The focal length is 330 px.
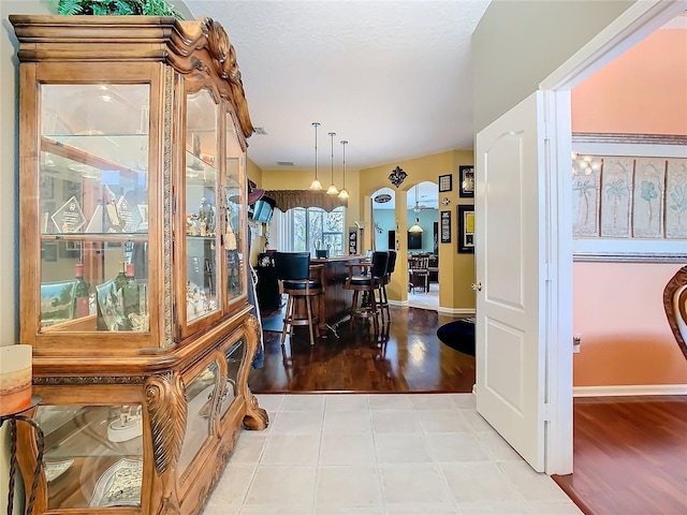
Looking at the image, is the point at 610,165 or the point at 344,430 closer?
the point at 344,430

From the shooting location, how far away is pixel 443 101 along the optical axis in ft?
12.8

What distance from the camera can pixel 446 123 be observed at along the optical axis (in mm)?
4656

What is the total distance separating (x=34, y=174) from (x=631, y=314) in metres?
3.74

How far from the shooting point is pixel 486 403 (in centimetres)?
222

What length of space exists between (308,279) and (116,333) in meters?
2.92

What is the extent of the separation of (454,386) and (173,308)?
7.94 feet

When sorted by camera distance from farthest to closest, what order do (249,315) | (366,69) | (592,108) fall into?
1. (366,69)
2. (592,108)
3. (249,315)

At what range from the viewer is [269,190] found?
7285 millimetres

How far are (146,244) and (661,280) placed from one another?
356cm

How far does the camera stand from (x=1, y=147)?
3.48 ft

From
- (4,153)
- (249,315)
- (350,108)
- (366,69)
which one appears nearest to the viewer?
(4,153)

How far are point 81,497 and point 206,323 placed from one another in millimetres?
758

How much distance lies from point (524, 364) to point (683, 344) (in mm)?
656

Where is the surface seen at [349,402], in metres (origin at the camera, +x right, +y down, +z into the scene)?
(0.05, 1.12, 2.52)

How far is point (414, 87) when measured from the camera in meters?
3.52

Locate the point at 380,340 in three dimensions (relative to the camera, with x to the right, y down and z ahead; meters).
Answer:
(0.48, 1.07, 4.20)

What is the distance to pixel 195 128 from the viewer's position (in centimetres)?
140

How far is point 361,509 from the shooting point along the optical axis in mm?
1480

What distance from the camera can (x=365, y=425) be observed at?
219 cm

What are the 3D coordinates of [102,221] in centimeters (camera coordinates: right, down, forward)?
(-92, -14, 125)

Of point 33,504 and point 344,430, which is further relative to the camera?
point 344,430

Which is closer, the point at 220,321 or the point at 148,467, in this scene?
the point at 148,467
